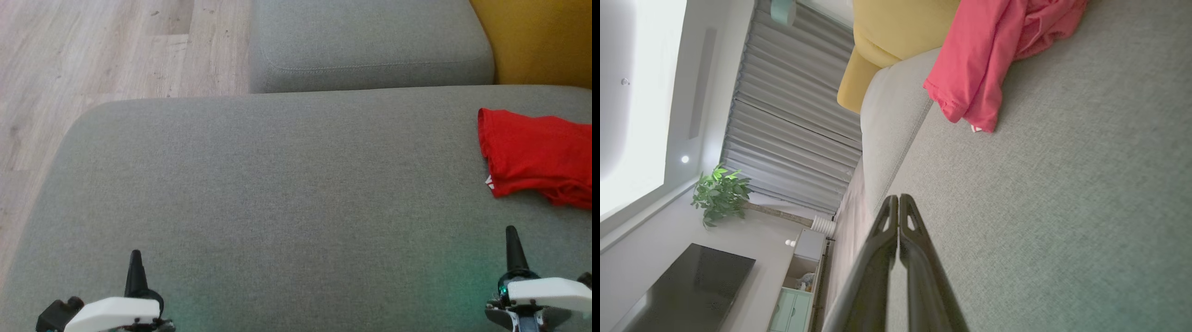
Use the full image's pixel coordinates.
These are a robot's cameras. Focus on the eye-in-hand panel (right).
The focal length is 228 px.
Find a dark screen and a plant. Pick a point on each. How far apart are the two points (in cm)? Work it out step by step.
Dark screen: at (687, 286), depth ≈ 208.5 cm
Plant: at (720, 193), depth ≈ 282.6 cm
Gap in the image plane ≈ 88.8 cm
Depth gap = 282.6 - 208.5 = 74.1 cm
Distance = sqrt(gap in the image plane^2 + depth gap^2) = sqrt(88.8^2 + 74.1^2) = 115.7 cm
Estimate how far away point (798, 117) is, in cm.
350.4
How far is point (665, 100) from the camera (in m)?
2.420
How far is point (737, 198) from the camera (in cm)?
316.3
